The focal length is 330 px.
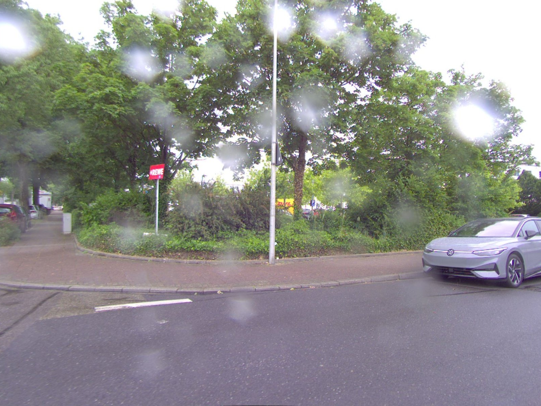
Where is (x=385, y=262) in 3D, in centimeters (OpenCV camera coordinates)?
(327, 162, 961)

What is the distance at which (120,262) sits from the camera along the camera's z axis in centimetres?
820

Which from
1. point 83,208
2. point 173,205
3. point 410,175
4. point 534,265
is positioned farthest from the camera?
point 83,208

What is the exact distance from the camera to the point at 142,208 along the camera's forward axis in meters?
14.3

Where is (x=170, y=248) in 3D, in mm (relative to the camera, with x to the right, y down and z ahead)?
(-2699, 1170, 8865)

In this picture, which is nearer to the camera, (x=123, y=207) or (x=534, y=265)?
(x=534, y=265)

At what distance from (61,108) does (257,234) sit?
709cm

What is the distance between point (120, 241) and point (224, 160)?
4.98m

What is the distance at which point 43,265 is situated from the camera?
7.52 m

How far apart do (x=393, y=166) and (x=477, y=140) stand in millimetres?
3796

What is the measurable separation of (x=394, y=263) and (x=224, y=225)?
513 centimetres

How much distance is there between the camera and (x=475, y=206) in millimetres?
15526

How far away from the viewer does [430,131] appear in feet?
53.2

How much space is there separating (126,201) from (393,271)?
10877mm

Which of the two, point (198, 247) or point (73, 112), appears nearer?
point (198, 247)

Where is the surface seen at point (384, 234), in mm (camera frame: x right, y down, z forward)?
(4037, 1069, 11960)

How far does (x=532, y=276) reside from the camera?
8525mm

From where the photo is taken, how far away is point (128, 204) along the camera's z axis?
45.2 ft

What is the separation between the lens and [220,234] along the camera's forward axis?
9953 mm

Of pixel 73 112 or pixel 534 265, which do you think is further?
pixel 73 112

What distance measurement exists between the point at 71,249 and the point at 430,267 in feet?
32.4

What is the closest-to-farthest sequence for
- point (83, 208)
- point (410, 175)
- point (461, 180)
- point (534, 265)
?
point (534, 265) < point (410, 175) < point (83, 208) < point (461, 180)

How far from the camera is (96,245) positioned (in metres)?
9.67
